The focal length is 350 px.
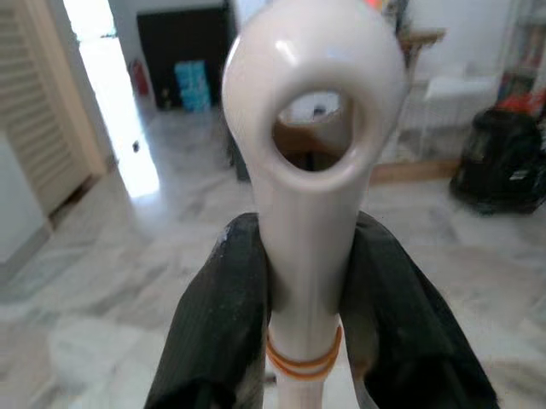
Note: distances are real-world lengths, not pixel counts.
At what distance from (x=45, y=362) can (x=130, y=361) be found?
249mm

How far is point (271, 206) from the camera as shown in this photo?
2.66 inches

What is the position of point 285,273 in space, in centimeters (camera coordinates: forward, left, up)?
(7.7, -0.2, -1.6)

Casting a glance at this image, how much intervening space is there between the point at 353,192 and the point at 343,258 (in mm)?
18

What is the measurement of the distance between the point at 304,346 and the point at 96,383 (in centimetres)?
104.2

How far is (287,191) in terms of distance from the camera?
0.063m

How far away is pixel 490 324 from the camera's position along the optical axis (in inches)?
38.23

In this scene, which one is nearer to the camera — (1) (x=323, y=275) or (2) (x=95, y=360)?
(1) (x=323, y=275)

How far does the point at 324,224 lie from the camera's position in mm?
67

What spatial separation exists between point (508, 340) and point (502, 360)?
0.219ft

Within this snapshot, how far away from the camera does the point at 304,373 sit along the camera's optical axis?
0.106 meters

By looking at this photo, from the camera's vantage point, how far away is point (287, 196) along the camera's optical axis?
6.4 centimetres

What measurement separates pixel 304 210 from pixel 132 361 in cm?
107.5

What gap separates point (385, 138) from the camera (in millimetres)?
65

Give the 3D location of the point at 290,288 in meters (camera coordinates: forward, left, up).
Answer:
(0.080, -0.003, -0.020)

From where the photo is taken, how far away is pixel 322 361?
106 mm

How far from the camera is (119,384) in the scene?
0.905 metres

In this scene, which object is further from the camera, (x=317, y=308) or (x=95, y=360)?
(x=95, y=360)

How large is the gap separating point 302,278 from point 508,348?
1.091m

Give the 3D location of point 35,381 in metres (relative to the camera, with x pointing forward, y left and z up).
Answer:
(0.936, 0.649, -0.482)
